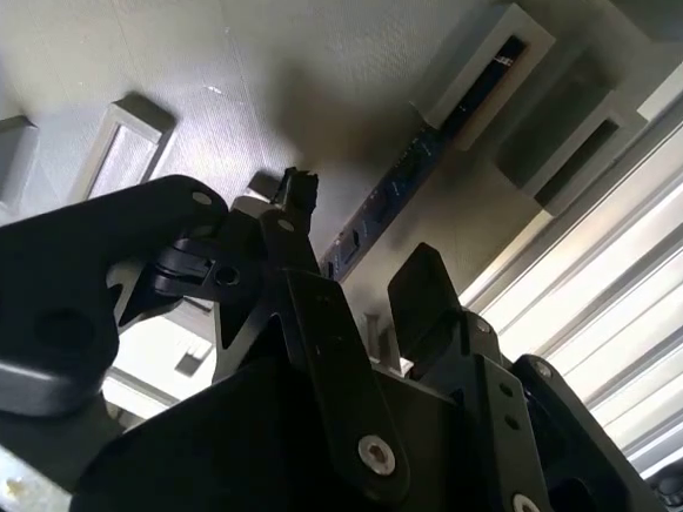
**Question:** Depth to pixel <280, 130>, please. No need to be exact.
**Answer:** 150mm.

**Question:** Depth to the grey slotted post seen at <466, 73>, please. No need to be exact.
**Answer:** 123mm.

**Question:** Depth to pixel <360, 88>, please. No need to be exact.
**Answer:** 143mm.

